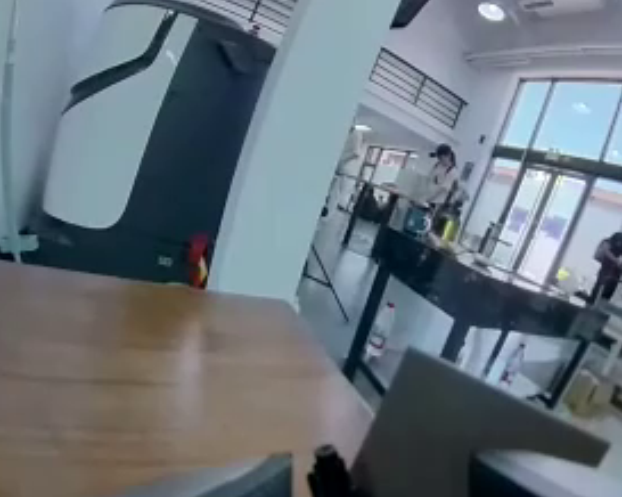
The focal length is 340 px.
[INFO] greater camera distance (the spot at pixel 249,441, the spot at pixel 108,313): The spot at pixel 108,313
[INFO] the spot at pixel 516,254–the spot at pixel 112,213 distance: 643.1 cm
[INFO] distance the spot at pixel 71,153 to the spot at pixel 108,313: 99.5 cm
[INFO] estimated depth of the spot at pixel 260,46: 110.1 cm
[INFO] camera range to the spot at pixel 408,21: 133.9 cm
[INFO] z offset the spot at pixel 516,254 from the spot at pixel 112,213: 459.3 cm
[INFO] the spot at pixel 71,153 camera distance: 107.2 cm
